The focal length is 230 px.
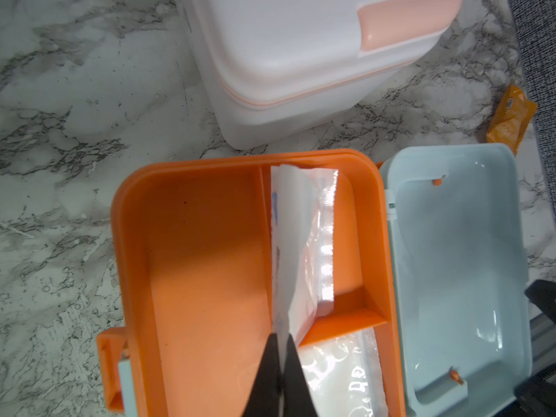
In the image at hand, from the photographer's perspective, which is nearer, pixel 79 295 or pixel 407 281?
pixel 407 281

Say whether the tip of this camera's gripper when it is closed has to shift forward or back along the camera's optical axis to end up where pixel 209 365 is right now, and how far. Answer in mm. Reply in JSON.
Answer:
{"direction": "forward", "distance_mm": 49}

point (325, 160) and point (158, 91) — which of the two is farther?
point (158, 91)

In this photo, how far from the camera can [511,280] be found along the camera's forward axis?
0.223m

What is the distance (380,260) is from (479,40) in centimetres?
37.9

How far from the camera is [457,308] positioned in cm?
21.6

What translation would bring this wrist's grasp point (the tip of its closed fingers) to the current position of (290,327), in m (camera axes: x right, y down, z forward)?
(0.006, -0.008, -0.003)

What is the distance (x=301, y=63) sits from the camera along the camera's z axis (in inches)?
4.47

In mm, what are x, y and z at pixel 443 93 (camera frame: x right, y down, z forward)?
(221, -144, 318)

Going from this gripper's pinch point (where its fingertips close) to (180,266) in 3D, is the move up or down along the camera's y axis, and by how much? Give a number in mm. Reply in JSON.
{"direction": "up", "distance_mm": 19}

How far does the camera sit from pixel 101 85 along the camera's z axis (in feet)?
0.727

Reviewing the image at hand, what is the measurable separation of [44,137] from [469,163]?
388mm

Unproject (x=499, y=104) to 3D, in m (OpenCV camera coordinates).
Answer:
(0.315, -0.139, 0.337)

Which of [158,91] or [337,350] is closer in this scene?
[337,350]

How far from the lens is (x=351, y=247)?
0.553 ft

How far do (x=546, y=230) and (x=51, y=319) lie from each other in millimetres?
652

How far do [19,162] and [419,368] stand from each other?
391 mm

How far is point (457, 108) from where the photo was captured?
32.4cm

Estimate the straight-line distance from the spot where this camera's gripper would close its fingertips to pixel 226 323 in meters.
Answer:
0.063

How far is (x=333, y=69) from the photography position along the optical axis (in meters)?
0.123

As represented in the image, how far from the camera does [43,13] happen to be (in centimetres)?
21.1

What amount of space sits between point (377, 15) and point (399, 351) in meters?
0.182

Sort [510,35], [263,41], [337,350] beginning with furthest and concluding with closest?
[510,35], [337,350], [263,41]

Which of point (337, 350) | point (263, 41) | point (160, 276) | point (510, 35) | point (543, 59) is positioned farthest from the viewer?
point (543, 59)

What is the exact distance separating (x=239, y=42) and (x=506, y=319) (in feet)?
1.055

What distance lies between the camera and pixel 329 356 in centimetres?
15.8

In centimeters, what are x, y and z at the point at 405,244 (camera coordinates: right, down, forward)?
(9.9, 2.7, 18.2)
